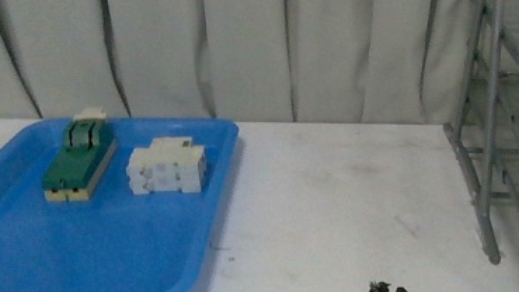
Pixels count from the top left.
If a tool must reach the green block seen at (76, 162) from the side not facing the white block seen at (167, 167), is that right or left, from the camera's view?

Left

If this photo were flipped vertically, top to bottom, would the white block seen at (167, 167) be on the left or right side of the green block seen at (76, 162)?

Right

